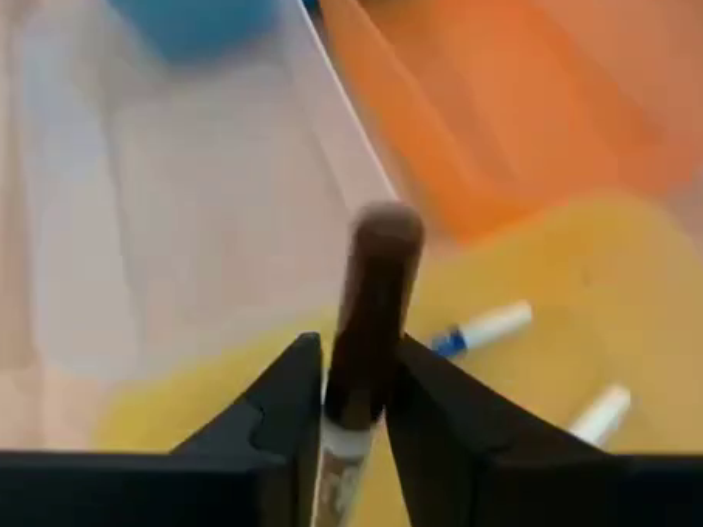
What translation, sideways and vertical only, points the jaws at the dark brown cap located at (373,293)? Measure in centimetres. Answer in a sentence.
In the plane at right angles to the fingers, the tool must move to align with the dark brown cap located at (373,293) by 0.1 cm right and 2.4 cm up.
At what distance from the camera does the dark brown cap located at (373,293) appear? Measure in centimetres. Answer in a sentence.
Measured from the camera, the dark brown cap located at (373,293) is 7.9 cm away.
